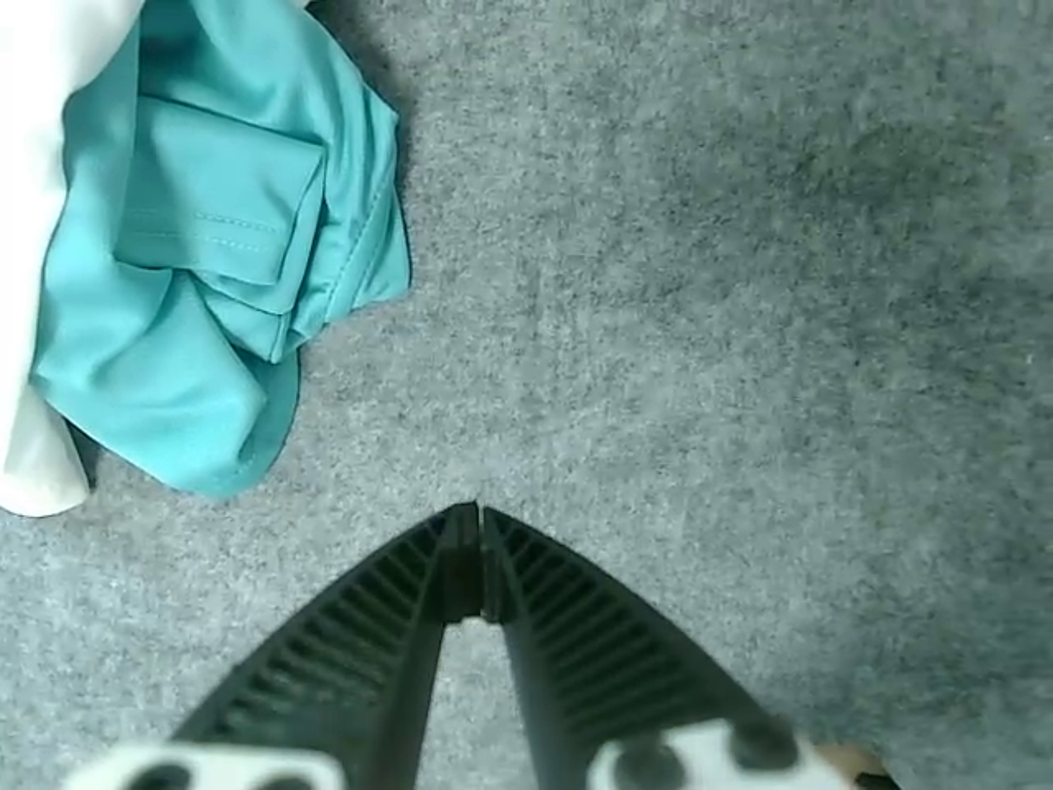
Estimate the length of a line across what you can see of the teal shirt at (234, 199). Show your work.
Actual span ≈ 14.0 cm
Opposite edges: (67, 417), (345, 55)
Span in pixels = √((345 - 67)² + (417 - 55)²) = 456 px
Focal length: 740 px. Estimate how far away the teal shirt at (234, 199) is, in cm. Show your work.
Depth = focal length · actual span / span in pixels = 740 · 14.0 / 456 = 22.7 cm
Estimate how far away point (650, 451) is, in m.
0.24
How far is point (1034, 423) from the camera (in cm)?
23.1
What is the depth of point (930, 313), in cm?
22.9
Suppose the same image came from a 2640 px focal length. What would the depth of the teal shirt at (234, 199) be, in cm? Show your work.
Depth = focal length · actual span / span in pixels = 2640 · 14.0 / 456 = 81.1 cm
